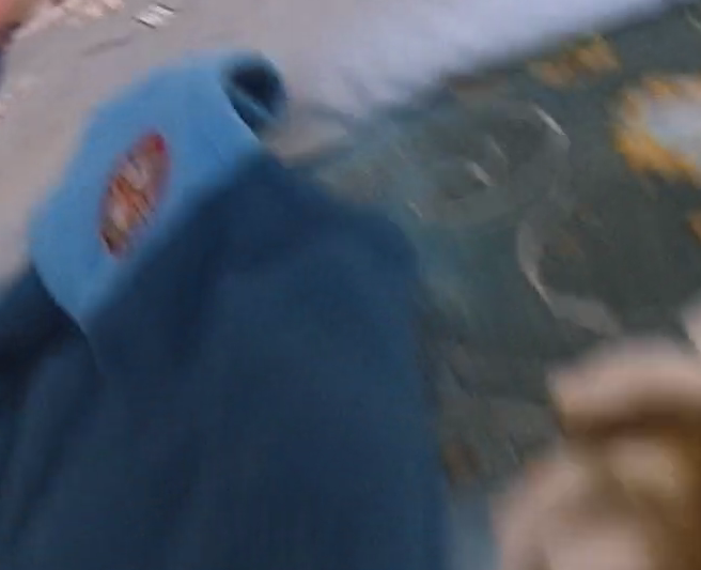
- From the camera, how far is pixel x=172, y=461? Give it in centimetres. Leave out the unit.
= 27.4
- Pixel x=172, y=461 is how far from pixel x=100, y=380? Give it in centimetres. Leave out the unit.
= 9.7
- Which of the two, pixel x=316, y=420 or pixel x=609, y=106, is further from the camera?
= pixel x=609, y=106
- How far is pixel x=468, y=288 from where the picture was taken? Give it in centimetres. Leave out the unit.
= 30.4
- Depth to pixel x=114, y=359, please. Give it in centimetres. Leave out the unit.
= 34.8
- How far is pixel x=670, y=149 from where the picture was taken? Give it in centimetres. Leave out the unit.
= 30.8
